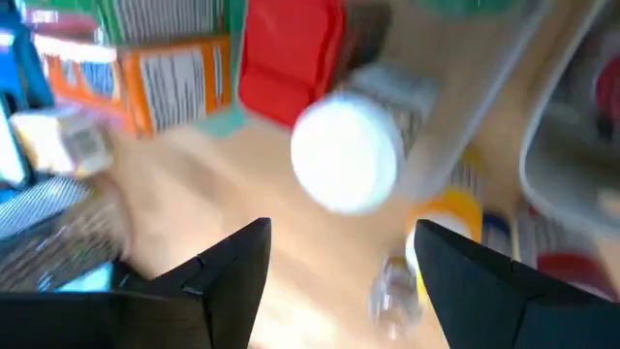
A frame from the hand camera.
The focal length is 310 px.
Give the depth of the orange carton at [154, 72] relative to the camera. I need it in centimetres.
I'd say 14.5 centimetres.

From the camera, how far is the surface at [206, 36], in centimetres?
The surface at [206, 36] sits about 16.9 centimetres away.

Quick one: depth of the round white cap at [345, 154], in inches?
Maybe 4.8 inches.

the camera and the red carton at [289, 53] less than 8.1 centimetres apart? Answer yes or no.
no

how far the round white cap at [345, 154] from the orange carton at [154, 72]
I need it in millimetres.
The distance is about 98 millimetres.

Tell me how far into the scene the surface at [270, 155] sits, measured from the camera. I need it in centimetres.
It's about 28.4 centimetres away.

